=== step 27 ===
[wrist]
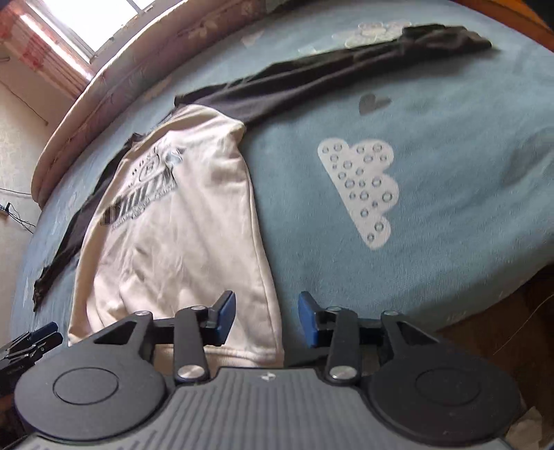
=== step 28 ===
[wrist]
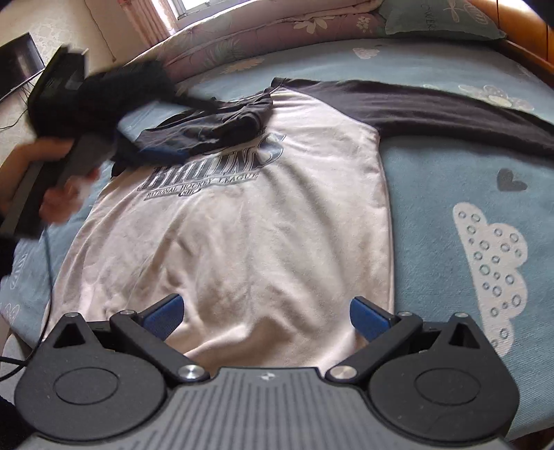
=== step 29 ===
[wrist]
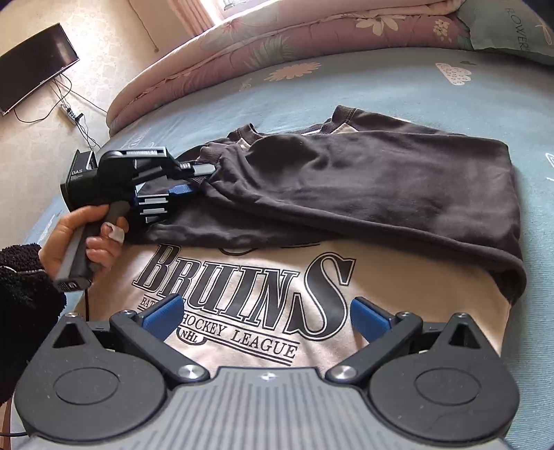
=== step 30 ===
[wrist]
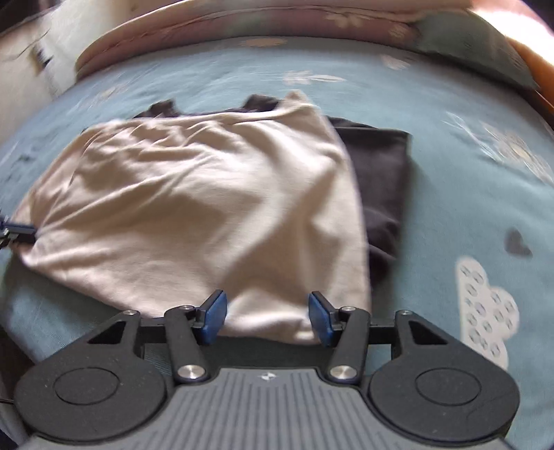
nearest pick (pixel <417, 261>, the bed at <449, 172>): Pixel <417, 261>
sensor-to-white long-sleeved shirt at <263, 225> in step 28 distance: 0.232 m
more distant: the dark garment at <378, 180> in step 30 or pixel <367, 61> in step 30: Pixel <367, 61> in step 30
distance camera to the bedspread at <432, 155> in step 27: 0.194 m
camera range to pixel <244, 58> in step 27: 0.493 m
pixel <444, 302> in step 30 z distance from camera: 0.149 m
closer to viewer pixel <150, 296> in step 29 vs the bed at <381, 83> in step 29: Pixel <150, 296> in step 29
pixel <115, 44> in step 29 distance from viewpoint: 1.472 m
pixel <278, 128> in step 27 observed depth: 0.309 m
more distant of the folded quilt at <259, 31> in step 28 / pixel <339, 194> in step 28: The folded quilt at <259, 31> in step 28
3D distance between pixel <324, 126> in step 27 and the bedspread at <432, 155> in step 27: 0.130 m
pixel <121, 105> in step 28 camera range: 0.147 m
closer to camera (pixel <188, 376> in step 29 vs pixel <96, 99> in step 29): Pixel <188, 376> in step 29
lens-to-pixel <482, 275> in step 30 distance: 0.154 m
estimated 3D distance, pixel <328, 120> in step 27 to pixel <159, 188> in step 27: 0.272 m
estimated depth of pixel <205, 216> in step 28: 0.264 m
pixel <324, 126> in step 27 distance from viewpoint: 0.273 m
